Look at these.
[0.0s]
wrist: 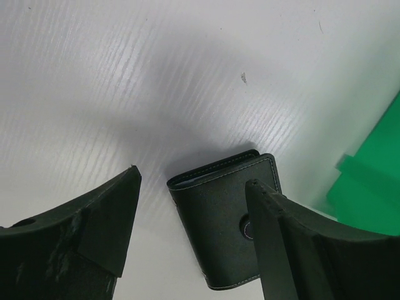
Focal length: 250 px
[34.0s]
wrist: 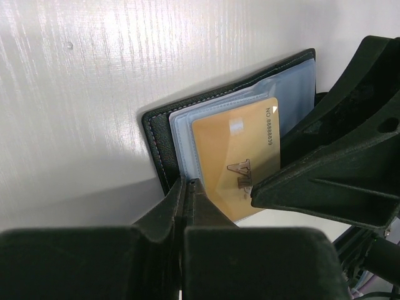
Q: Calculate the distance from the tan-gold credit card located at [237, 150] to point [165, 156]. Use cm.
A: 4.3 centimetres.
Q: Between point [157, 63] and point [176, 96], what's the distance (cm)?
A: 2.1 centimetres.
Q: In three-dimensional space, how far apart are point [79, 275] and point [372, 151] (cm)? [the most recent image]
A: 15.0 centimetres.
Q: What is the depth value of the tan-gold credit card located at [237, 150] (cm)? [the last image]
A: 14.6 centimetres.
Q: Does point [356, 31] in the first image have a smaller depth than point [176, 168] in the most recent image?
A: No.
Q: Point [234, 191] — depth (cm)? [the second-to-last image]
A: 17.1 centimetres.
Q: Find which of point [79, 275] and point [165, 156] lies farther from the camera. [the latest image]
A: Point [165, 156].
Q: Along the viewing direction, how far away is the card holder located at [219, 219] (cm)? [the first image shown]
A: 17.6 centimetres.
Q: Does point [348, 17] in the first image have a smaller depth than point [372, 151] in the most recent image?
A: No.
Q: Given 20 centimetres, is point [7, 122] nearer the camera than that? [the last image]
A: Yes.
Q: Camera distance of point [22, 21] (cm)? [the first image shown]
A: 14.0 centimetres.
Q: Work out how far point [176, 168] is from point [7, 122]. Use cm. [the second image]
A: 8.1 centimetres.
